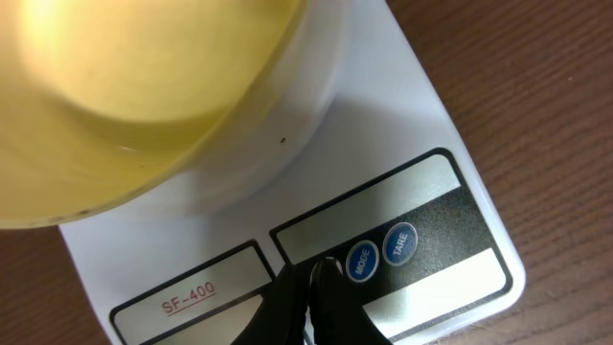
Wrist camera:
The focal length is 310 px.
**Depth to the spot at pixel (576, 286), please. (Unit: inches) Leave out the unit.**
4.6

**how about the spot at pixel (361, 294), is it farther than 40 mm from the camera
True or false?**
true

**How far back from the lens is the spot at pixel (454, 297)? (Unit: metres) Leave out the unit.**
0.107

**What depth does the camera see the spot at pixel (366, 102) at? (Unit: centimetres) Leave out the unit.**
10.5

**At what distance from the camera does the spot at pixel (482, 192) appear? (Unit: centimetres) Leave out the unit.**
10.3

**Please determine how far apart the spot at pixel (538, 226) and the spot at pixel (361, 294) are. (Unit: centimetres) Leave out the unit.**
7.3

